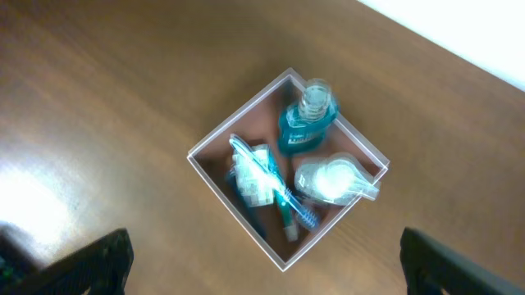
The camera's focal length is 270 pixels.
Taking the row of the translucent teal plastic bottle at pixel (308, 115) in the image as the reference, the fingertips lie below it.
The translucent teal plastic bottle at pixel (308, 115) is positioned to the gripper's right.
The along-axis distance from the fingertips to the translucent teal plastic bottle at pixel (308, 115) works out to 0.22 metres.
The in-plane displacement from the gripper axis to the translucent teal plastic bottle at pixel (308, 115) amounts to 0.05 metres right and 0.02 metres down.
